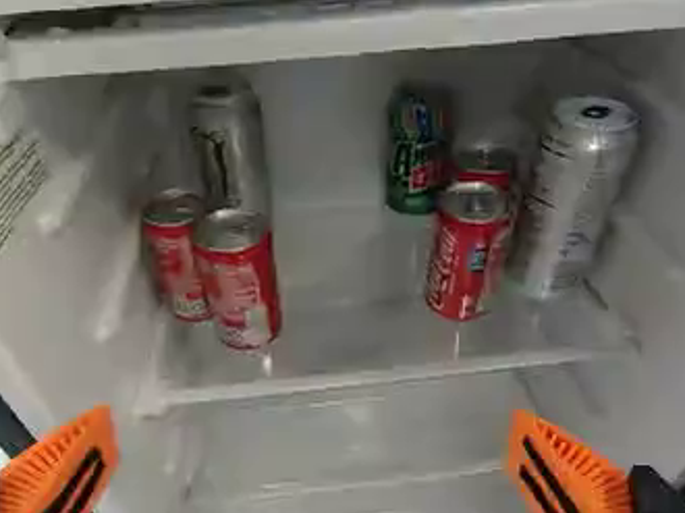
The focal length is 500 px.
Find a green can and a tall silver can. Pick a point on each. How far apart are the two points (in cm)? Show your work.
Green can: pixel (420, 106), depth ≈ 46.5 cm
Tall silver can: pixel (225, 121), depth ≈ 41.4 cm
Difference across the image ≈ 17.8 cm
Depth difference = 46.5 − 41.4 = 5.1 cm
Distance = √(difference across the image² + depth difference²) = √(17.8² + 5.1²) = 18.5 cm
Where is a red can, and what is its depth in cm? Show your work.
Pixel: (470, 246)
Opposite edges: (458, 318), (480, 182)
Apparent span = √((480 − 458)² + (318 − 182)²) = 138 px
Real span ≈ 11.0 cm
Distance from the camera = focal length × real span / apparent span = 500 × 11.0 / 138 = 39.9 cm
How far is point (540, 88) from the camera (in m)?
0.48
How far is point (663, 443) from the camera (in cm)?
38.3
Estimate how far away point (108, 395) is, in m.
0.33
